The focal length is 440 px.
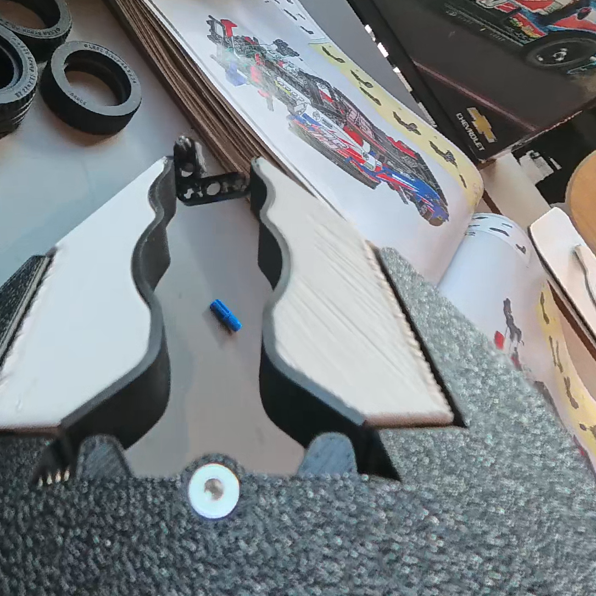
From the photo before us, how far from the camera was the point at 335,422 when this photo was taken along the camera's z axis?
0.073 metres

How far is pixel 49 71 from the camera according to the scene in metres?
0.152

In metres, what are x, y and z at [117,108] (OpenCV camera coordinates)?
(-0.078, -0.082, 0.168)

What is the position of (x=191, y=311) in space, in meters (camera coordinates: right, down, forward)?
(-0.045, 0.004, 0.182)

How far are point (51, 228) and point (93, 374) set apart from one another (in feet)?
0.348

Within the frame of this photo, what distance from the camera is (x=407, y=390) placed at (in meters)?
0.076

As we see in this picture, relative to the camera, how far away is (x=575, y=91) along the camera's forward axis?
41.9 centimetres

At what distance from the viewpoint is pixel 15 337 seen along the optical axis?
7.0 centimetres

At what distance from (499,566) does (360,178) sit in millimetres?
210

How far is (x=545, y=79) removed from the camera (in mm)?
429

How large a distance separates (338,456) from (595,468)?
1.212 feet

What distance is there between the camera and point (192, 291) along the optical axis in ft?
0.605

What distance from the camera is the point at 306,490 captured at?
0.192 ft

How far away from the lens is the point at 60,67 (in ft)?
0.502

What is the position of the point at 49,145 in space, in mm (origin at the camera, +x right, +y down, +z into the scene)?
(-101, -61, 156)
